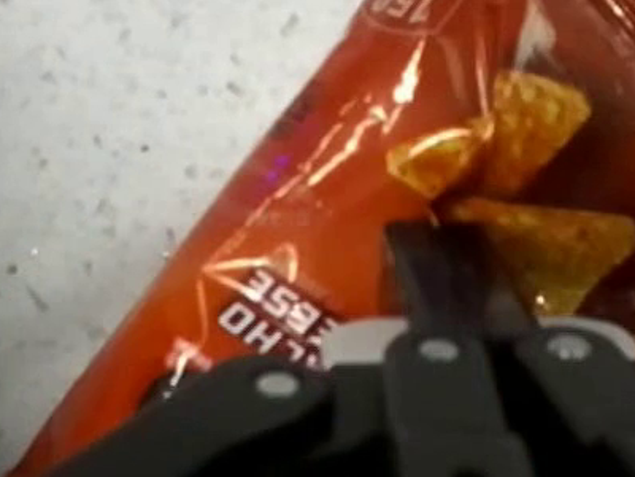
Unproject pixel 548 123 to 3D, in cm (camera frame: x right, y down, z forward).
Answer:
(3.3, -1.7, 16.8)

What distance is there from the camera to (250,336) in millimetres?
171

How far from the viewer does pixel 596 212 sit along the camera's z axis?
6.84 inches

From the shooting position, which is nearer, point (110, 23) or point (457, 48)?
point (457, 48)

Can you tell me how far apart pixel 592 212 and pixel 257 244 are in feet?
0.162

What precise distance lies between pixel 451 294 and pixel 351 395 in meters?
0.023

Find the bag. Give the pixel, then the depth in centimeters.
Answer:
(367, 93), 17.0 centimeters

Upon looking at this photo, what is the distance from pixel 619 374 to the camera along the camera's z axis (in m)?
0.123

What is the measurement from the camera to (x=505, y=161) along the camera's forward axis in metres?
0.169

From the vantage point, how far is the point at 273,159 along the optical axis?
174 millimetres

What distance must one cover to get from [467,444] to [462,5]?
0.275 feet

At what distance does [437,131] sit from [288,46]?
48mm

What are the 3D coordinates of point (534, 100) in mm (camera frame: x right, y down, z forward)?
(30, -20, 166)

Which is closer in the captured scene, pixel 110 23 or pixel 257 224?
pixel 257 224

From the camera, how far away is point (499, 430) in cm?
10.7

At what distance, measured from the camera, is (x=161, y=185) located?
0.667 ft

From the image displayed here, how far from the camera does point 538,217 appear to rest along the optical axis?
170 millimetres
